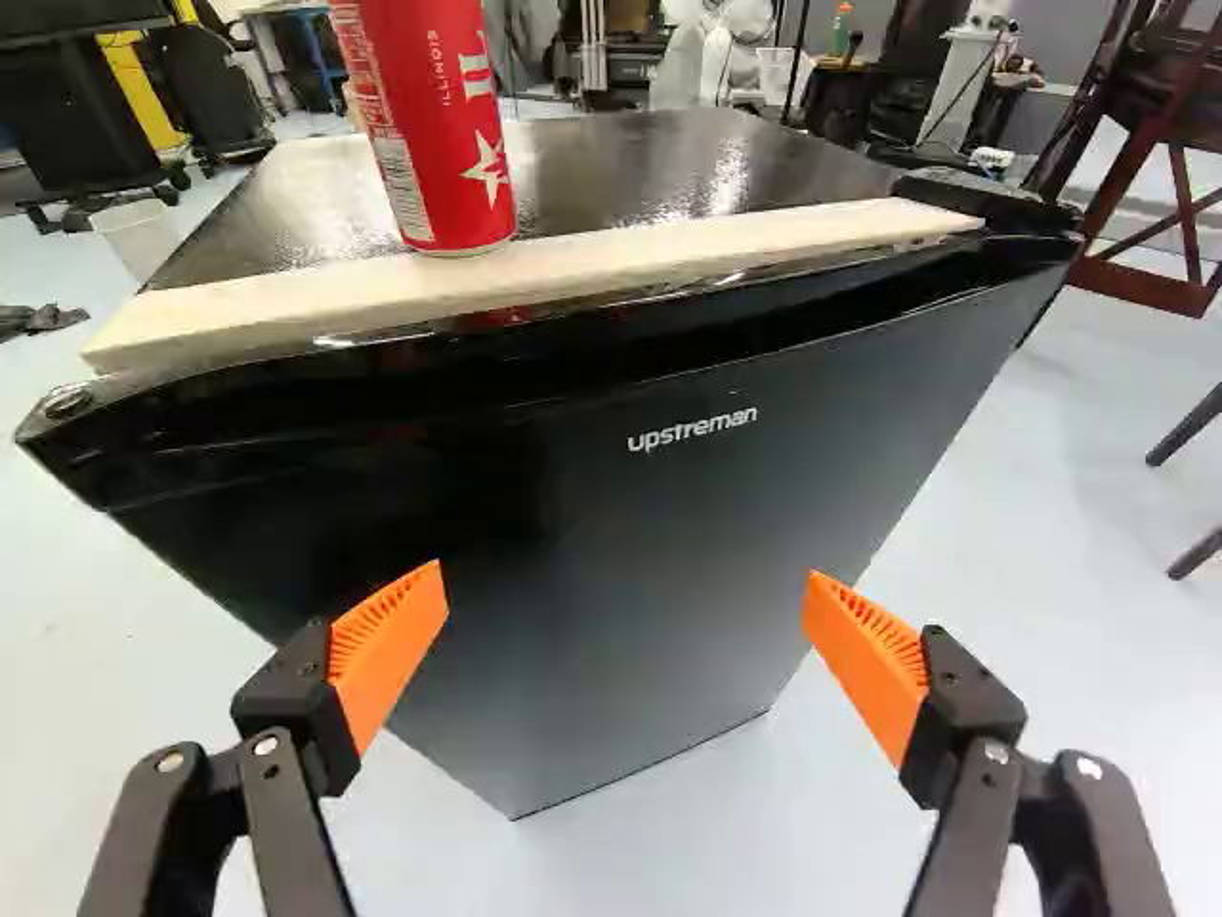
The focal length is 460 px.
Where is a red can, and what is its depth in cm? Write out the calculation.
Pixel: (436, 134)
Edge pixels: (365, 132), (499, 109)
Apparent size = sqrt((499 - 365)^2 + (132 - 109)^2) = 136 px
True size: about 5.7 cm
Distance = focal length * true size / apparent size = 460 * 5.7 / 136 = 19.3 cm
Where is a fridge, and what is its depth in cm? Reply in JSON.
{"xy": [669, 518], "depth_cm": 28.5}
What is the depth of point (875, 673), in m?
0.133
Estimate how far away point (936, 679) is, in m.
0.118
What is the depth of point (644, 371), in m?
0.210
